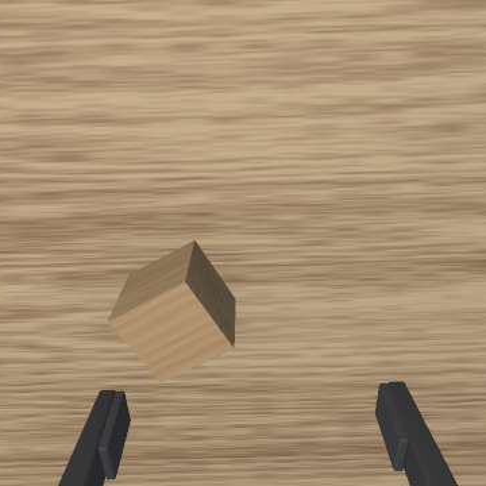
Centering the claw on the block at <176, 312> means moving it 0.6 in to the left and 1.2 in up.
The forward distance from the fingertips along the gripper's pointing direction to point <205, 123> is 0.7 in.
The distance from the camera to the block at <176, 312> is 3.6 in.
Aiming the tool tip at point <205, 123> without moving forward requires 0.4 in to the left and 2.5 in up.
